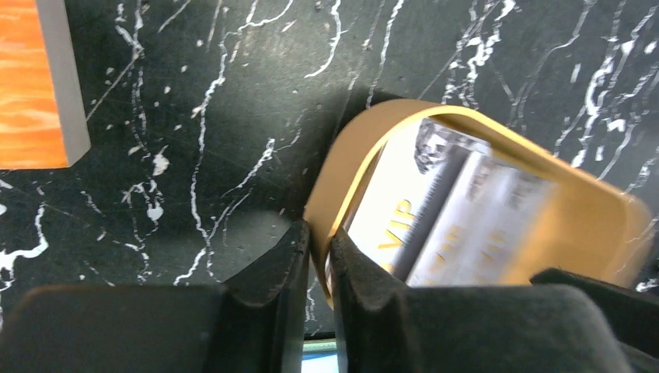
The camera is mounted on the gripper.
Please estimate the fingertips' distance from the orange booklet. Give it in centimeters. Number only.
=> 10.2
